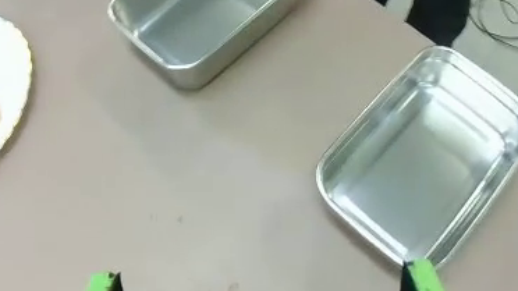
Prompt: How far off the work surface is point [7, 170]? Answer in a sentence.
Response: It's 0.0 centimeters up.

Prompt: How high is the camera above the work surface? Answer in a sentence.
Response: It's 42.4 centimeters up.

